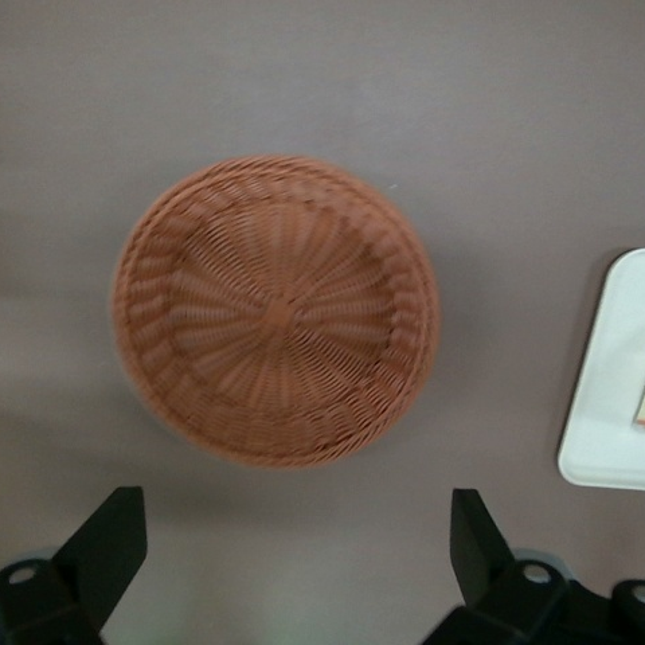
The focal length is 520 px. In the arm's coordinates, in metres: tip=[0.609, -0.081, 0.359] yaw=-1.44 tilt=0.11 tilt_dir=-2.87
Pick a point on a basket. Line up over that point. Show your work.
Basket: at (276, 298)
Spot straight below the gripper: (320, 285)
Gap right in the picture ≈ -0.043 m
Gap up in the picture ≈ -0.012 m
Picture right, in the arm's axes = (cos(yaw), sin(yaw)) = (cos(-1.44), sin(-1.44)) = (0.130, -0.991)
Picture up, in the arm's axes = (-sin(yaw), cos(yaw)) = (0.991, 0.130)
Move = gap right * picture right + gap up * picture up = -0.043 * (0.130, -0.991) + (-0.012) * (0.991, 0.130) = (-0.017, 0.041) m
Target = tip + move = (0.609, -0.081) + (-0.017, 0.041) = (0.592, -0.040) m
Length of the move = sqrt((-0.017)^2 + 0.041^2) = 0.044 m
Lined up to begin with (within 0.02 m)? 0.044 >= 0.02, so no
